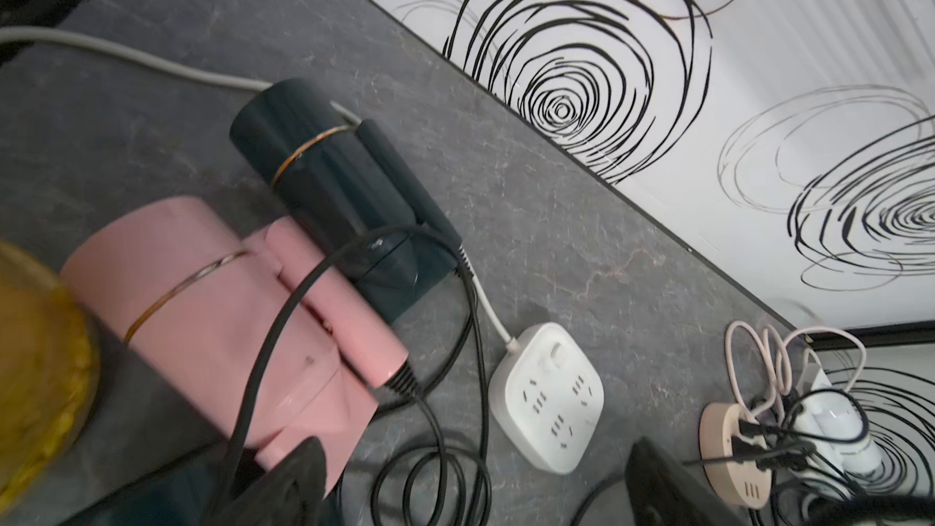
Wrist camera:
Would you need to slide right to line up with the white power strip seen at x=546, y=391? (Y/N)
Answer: Y
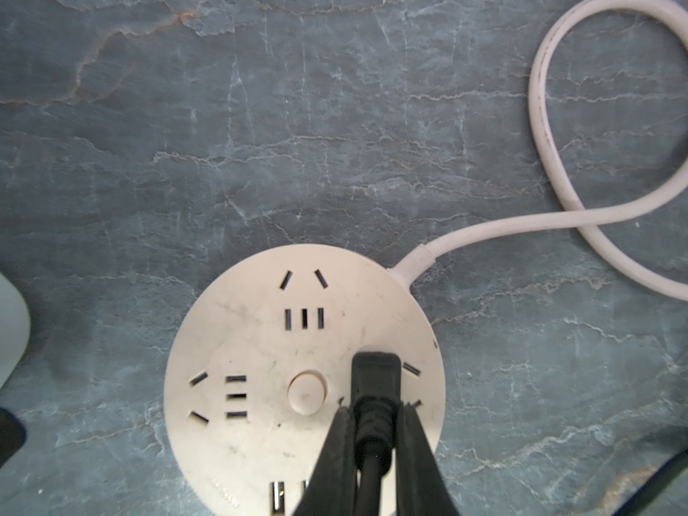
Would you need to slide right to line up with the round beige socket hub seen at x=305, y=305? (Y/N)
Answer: N
